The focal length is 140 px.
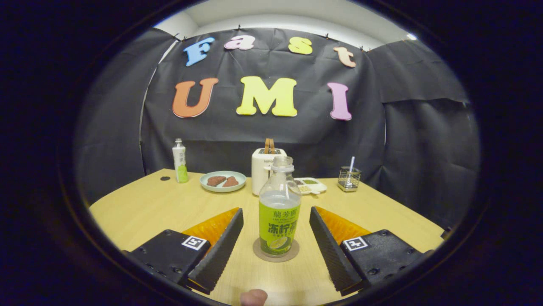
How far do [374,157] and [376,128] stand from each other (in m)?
0.229

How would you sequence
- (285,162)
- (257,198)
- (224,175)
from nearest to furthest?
(285,162) → (257,198) → (224,175)

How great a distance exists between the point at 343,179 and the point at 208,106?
2.610 feet

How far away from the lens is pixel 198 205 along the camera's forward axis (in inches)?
12.95

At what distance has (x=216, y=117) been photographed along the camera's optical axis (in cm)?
66.0

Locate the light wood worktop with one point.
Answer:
(148, 208)

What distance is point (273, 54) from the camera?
0.650 m

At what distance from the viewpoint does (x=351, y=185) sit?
0.479m

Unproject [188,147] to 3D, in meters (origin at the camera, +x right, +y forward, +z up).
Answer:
(-0.485, 0.651, 0.053)

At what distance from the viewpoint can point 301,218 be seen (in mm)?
313

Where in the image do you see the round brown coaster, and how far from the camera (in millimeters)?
[276,258], 168 millimeters

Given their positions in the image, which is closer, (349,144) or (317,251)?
(317,251)

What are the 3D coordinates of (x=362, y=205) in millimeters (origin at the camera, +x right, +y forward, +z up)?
(291, 363, -189)

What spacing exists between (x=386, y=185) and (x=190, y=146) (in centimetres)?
131.4

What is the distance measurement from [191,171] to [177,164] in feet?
0.814

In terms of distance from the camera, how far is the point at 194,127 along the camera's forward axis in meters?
0.643

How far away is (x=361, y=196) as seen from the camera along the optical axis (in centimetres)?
43.1

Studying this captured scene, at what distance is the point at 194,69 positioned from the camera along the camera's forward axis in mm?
586

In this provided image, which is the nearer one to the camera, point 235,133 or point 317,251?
point 317,251
